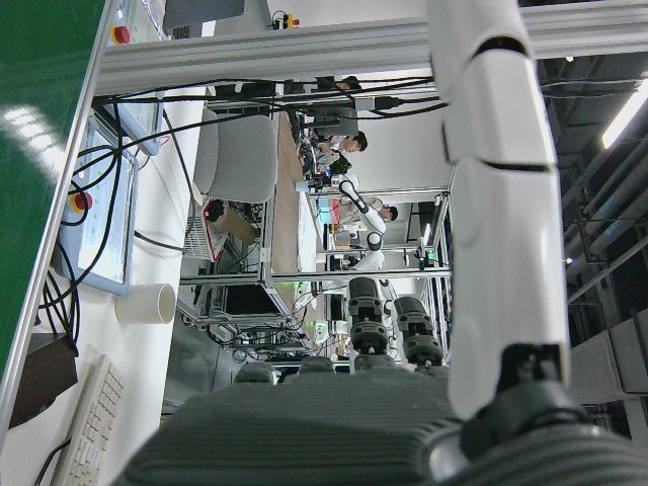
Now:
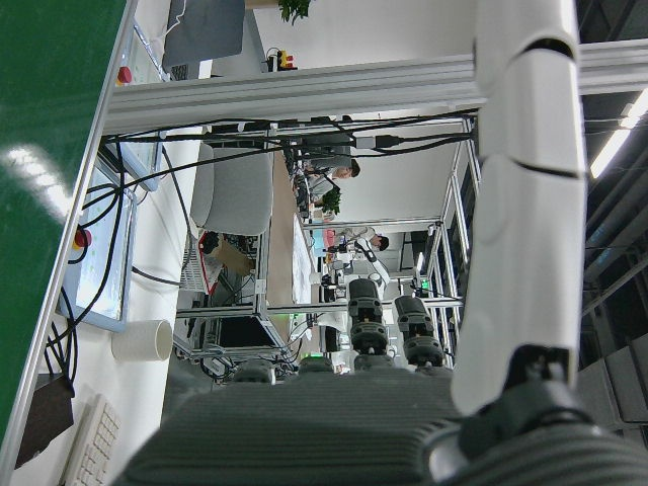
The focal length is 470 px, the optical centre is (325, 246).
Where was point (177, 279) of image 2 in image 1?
[180, 245]
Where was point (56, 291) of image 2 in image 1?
[49, 247]
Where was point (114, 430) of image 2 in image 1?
[119, 390]
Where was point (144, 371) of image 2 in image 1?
[147, 333]
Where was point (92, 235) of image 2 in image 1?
[93, 198]
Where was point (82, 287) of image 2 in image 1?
[84, 249]
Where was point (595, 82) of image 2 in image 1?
[607, 41]
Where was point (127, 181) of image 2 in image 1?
[124, 143]
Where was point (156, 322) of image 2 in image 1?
[158, 286]
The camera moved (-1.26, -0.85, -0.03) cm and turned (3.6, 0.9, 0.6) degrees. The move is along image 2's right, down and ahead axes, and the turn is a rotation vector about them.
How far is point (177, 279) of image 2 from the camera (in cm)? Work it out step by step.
Match in image 1: (180, 245)
Lens distortion: small
Corrected for the turn = (180, 245) rotated by (-3.6, -0.9, -0.6) degrees = (172, 276)
Disparity in x = 172 − 177 = -5 px, too small to triangulate
Estimated depth ≈ 127.6 cm
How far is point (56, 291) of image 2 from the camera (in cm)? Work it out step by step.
Match in image 1: (49, 247)
Lens distortion: small
Corrected for the turn = (49, 247) rotated by (-3.6, -0.9, -0.6) degrees = (39, 280)
Disparity in x = 39 − 56 = -17 px
Pixels from centre = 39 − 325 = -286 px
Depth = (focal length × move right − pixels from centre × move ahead) ÷ disparity = (470 × (-1.26) − (-286) × (-0.03)) ÷ (-17) = (-592.2 − 8.58) ÷ (-17) = -600.78 ÷ (-17) = 35.3 cm
